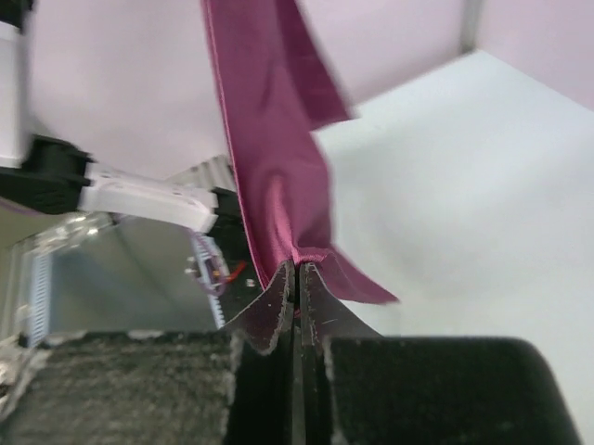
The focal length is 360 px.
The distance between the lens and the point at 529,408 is 0.030m.
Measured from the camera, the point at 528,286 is 0.559m away.
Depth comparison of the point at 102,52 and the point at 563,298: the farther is the point at 102,52.
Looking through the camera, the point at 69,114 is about 0.706m away.
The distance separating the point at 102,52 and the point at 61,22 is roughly 0.070m.
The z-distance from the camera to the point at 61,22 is 0.600m.
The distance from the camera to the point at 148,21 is 0.651m.
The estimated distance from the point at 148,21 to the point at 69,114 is 0.241m.
